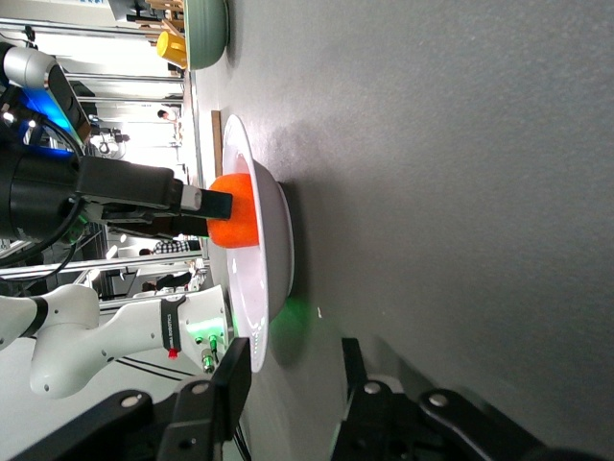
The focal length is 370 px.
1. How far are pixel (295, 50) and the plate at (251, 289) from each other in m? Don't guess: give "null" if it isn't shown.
about 0.225 m
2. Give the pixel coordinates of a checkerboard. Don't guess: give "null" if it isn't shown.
null
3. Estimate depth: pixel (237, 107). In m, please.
about 0.484 m
